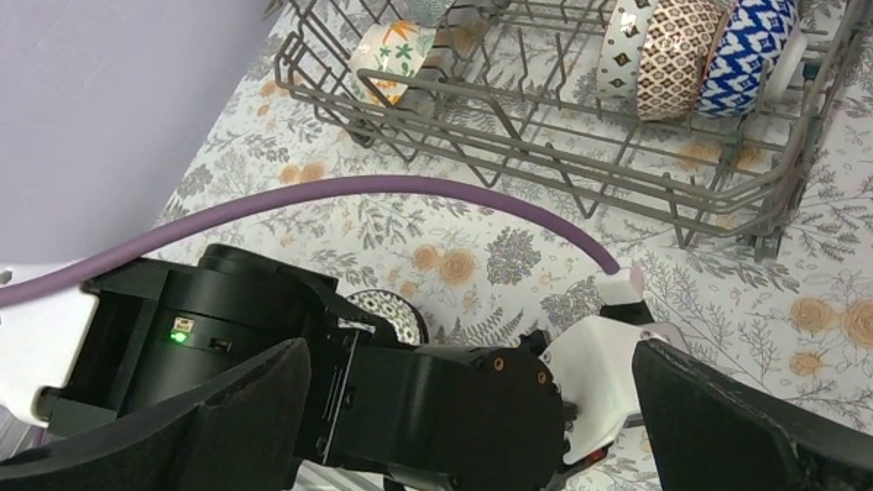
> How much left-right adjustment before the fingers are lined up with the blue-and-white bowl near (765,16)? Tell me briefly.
0.207 m right, more or less.
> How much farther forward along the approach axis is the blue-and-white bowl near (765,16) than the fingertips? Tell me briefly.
About 0.318 m.
